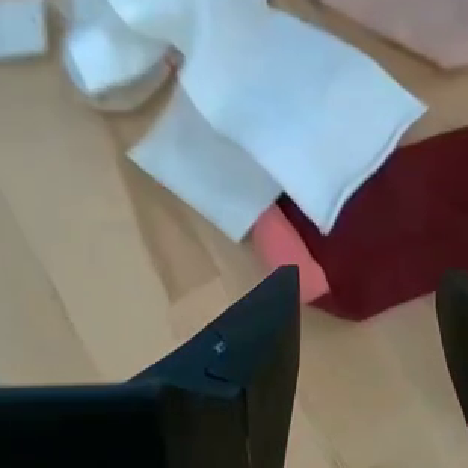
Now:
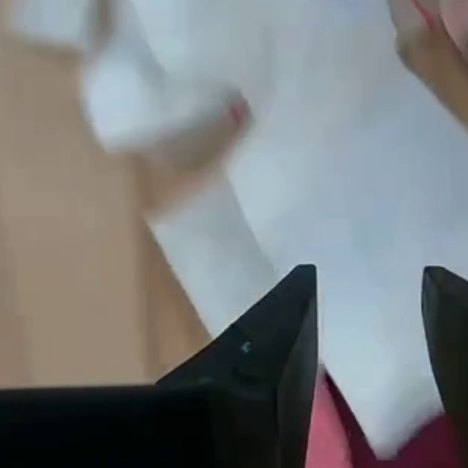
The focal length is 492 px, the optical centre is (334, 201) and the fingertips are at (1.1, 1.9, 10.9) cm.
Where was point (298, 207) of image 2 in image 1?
[231, 101]
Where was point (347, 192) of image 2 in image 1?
[260, 85]
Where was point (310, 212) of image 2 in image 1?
[240, 102]
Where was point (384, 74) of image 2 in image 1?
[261, 14]
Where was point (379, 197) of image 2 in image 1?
[281, 83]
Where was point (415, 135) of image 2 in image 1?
[292, 42]
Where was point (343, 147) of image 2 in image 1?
[249, 61]
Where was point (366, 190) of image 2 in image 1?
[271, 81]
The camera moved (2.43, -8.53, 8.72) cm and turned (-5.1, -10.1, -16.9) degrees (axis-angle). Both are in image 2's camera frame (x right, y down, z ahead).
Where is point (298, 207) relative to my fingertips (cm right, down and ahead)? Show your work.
Same point in image 1: (231, 101)
Lens distortion: small
Corrected for the turn = (231, 101) rotated by (5.1, 10.1, 16.9) degrees = (357, 44)
Shift in y = 44 − 207 = -163 px
Pixels from centre = 44 − 201 = -157 px
Depth = (focal length × move down − pixels from centre × move ahead) / shift = (492 × (-8.53) − (-157) × 8.72) / (-163) = (-4196.76 − (-1369.04)) / (-163) = -2827.72 / (-163) = 17.3 cm
Right of the camera = (x − centre x) × depth / focal length = (298 − 334) × 17.3 / 492 = -1.3 cm
Down from the camera = (y − centre y) × depth / focal length = (207 − 201) × 17.3 / 492 = 0.2 cm
Offset = (right, down, depth) − fingertips = (-1.3, 0.2, 17.3) − (1.1, 1.9, 10.9) = (-2.4, -1.7, 6.4) cm
Between the fingers? no
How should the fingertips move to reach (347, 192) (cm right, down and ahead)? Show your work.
Same point in image 1: (260, 85)
Lens distortion: small
Corrected for the turn = (260, 85) rotated by (5.1, 10.1, 16.9) degrees = (389, 35)
Shift in y = 35 − 192 = -157 px
Pixels from centre = 35 − 201 = -166 px
Depth = (focal length × move down − pixels from centre × move ahead) / shift = (492 × (-8.53) − (-166) × 8.72) / (-157) = (-4196.76 − (-1447.52)) / (-157) = -2749.24 / (-157) = 17.5 cm
Right of the camera = (x − centre x) × depth / focal length = (347 − 334) × 17.5 / 492 = 0.5 cm
Down from the camera = (y − centre y) × depth / focal length = (192 − 201) × 17.5 / 492 = -0.3 cm
Offset = (right, down, depth) − fingertips = (0.5, -0.3, 17.5) − (1.1, 1.9, 10.9) = (-0.6, -2.2, 6.6) cm
Between the fingers? no
